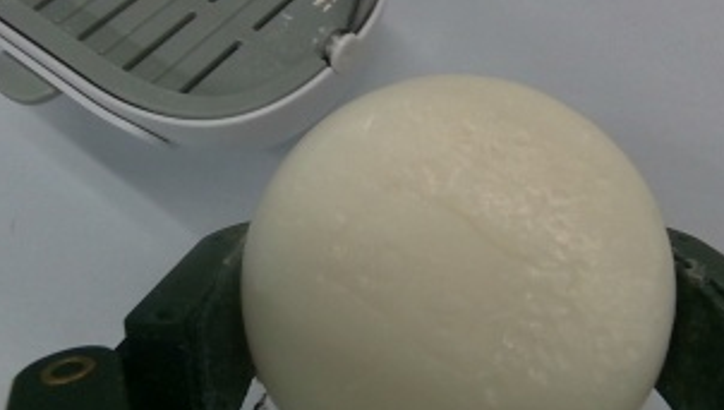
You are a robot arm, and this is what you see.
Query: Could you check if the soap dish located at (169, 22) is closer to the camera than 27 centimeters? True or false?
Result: true
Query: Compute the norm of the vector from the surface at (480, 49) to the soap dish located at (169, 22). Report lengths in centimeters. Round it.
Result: My estimate is 10 centimeters.
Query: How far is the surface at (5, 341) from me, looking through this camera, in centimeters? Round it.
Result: The surface at (5, 341) sits about 17 centimeters away.
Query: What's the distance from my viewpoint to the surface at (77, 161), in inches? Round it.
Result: Approximately 7 inches.
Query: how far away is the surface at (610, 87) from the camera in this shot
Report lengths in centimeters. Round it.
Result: Maybe 16 centimeters.
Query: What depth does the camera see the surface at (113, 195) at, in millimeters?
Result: About 180 millimeters.
